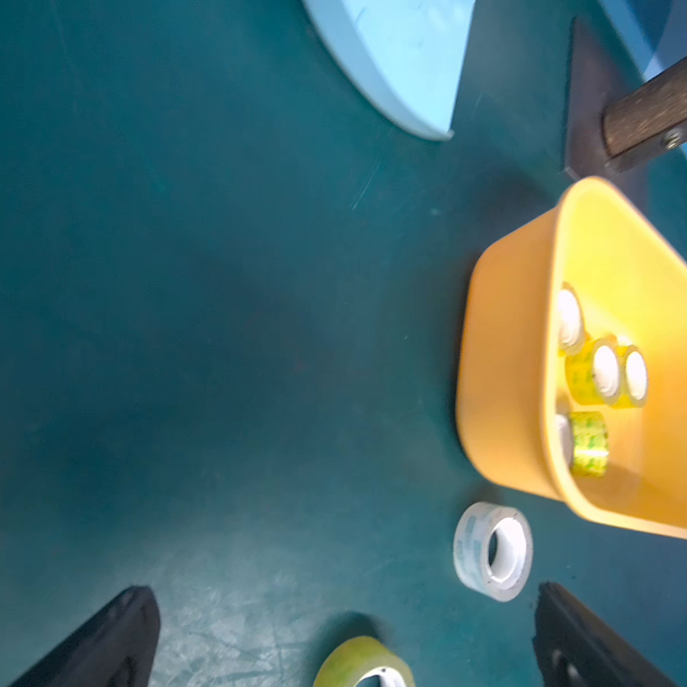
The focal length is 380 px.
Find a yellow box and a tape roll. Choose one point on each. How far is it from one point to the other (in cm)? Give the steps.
Yellow box: at (668, 488), depth ≈ 28.8 cm
Tape roll: at (496, 578), depth ≈ 20.8 cm
Difference in the image plane ≈ 16.2 cm
Depth difference = 28.8 - 20.8 = 8.0 cm
Straight-line distance = sqrt(difference in the image plane^2 + depth difference^2) = sqrt(16.2^2 + 8.0^2) = 18.1 cm
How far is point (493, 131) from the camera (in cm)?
25.2
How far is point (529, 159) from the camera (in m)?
0.271
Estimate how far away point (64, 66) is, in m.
0.129
